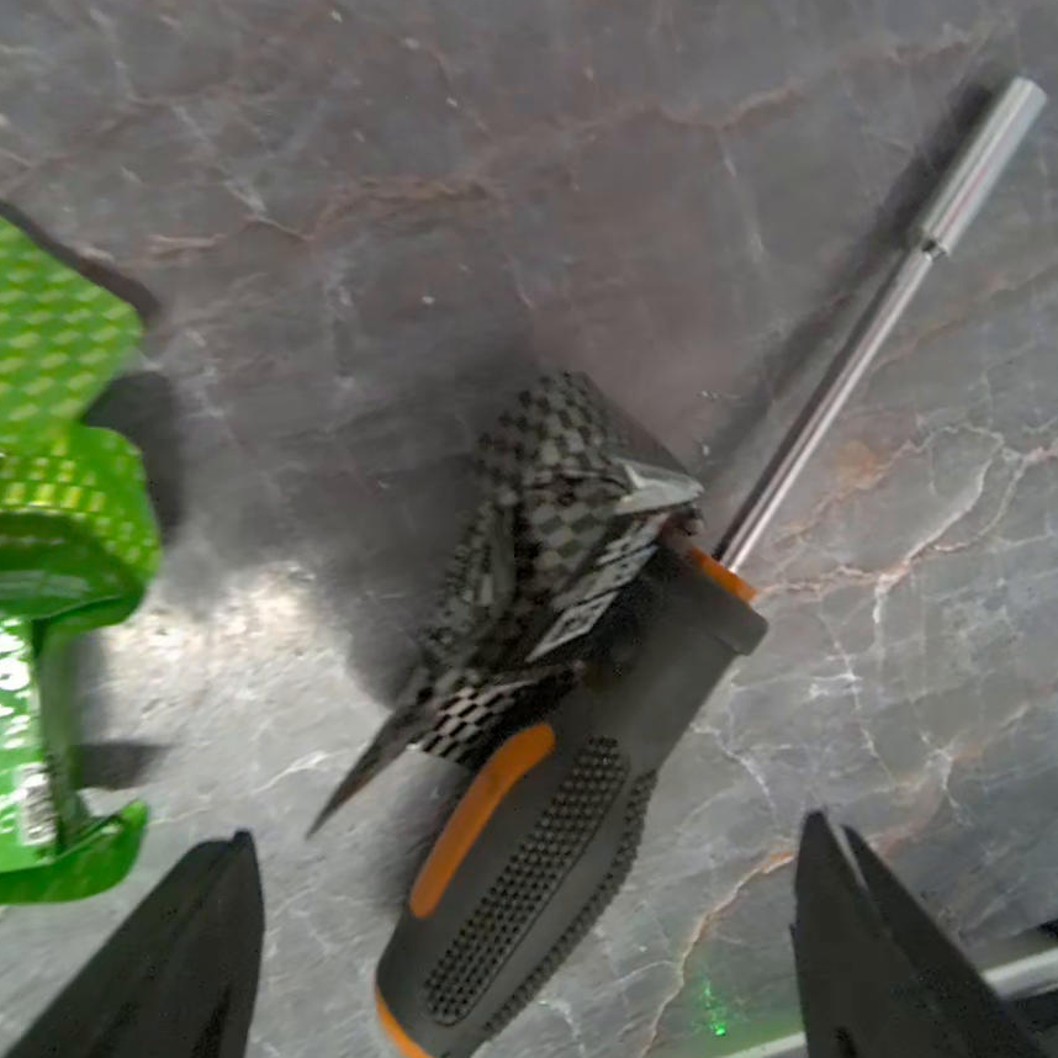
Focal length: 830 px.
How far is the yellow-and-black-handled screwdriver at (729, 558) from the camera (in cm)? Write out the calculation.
True size ~ 20.0 cm
Endpoints: (402, 1049), (1041, 91)
Size in pixels = sqrt((1041 - 402)**2 + (1049 - 91)**2) = 1152 px
Depth = focal length * true size / size in pixels = 830 * 20.0 / 1152 = 14.4 cm
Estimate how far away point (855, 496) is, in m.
0.17
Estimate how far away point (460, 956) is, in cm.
14.2
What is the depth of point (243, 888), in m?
0.09
